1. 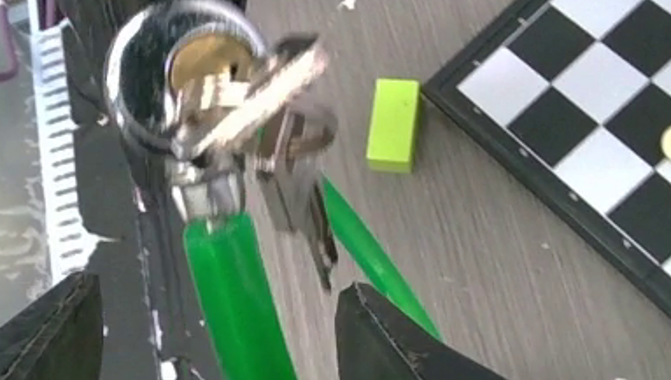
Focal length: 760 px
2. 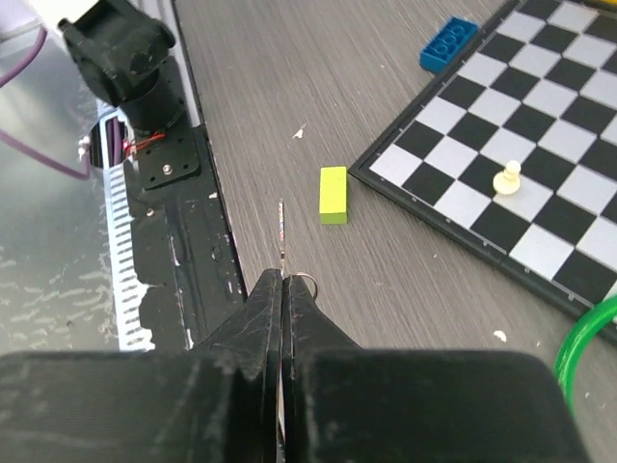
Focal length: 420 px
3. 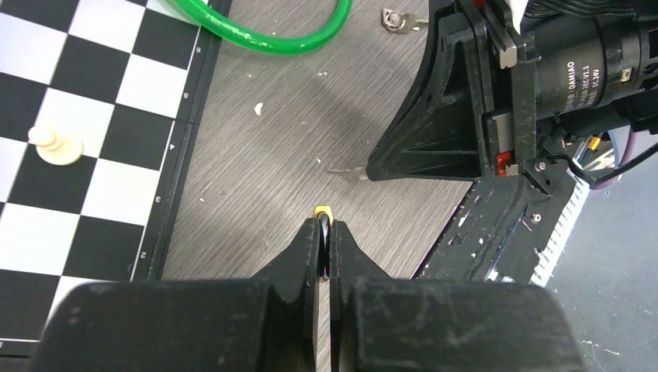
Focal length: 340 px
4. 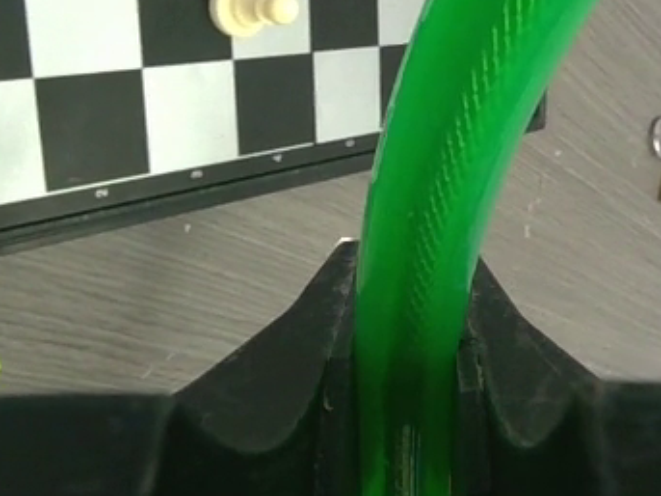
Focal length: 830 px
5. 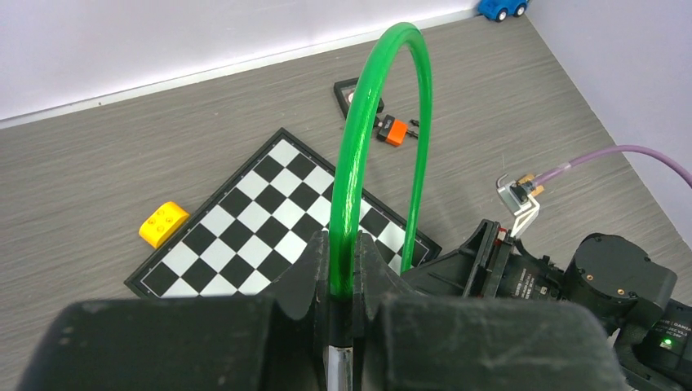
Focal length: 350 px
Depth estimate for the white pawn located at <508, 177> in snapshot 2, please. 35.5 cm
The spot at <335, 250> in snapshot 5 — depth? 12.9 cm
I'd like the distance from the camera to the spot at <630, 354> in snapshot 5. 29.9 cm
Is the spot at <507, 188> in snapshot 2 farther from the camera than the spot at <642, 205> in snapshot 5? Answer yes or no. no
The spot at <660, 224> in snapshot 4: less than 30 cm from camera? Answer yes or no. no
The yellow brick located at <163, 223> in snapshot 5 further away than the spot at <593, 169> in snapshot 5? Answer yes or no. no
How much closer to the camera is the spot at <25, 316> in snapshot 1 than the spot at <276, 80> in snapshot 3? 16.6 cm
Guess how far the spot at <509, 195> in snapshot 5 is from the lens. 40.0 cm
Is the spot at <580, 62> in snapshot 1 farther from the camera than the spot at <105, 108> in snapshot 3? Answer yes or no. yes
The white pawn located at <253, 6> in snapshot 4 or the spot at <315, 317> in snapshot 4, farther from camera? the white pawn located at <253, 6> in snapshot 4
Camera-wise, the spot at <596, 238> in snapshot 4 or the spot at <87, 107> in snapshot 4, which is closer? the spot at <87, 107> in snapshot 4
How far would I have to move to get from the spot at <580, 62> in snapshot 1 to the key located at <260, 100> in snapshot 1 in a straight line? 39.4 cm
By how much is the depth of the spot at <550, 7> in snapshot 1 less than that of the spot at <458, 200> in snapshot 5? 12.9 cm
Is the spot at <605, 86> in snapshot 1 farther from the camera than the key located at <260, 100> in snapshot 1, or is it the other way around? the spot at <605, 86> in snapshot 1
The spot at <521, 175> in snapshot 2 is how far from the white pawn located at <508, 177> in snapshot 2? 2.8 cm
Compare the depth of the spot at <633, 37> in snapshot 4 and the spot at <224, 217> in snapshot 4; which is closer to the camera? the spot at <224, 217> in snapshot 4
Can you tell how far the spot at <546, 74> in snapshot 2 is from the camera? 41.4 cm
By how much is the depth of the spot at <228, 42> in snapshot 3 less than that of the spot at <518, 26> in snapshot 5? 47.8 cm
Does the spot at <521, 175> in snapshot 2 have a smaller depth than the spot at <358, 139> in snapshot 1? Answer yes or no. yes
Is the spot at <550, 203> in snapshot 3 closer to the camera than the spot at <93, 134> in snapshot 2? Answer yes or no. yes
